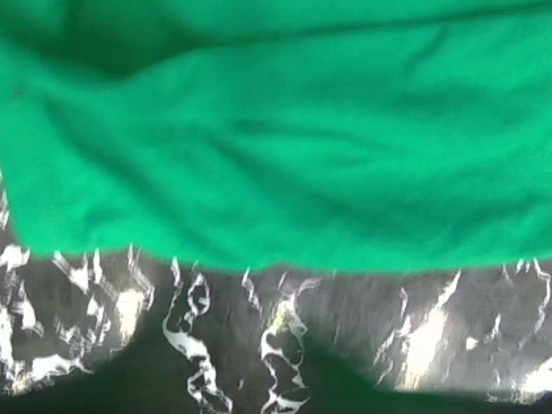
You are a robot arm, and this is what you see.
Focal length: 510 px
Operator: What's the distance between pixel column 317, row 91 and pixel column 296, row 16?
a) 4.9 centimetres
b) 2.8 centimetres
c) 1.6 centimetres
Robot: b) 2.8 centimetres
Operator: Is pixel column 93, row 138 more in the foreground than pixel column 260, row 348?
a) No
b) Yes
Robot: b) Yes
Operator: I want to know how far pixel column 296, row 16 is from the camera.
a) 70.2 centimetres
b) 9.4 centimetres
c) 35.9 centimetres
d) 18.4 centimetres
Robot: d) 18.4 centimetres
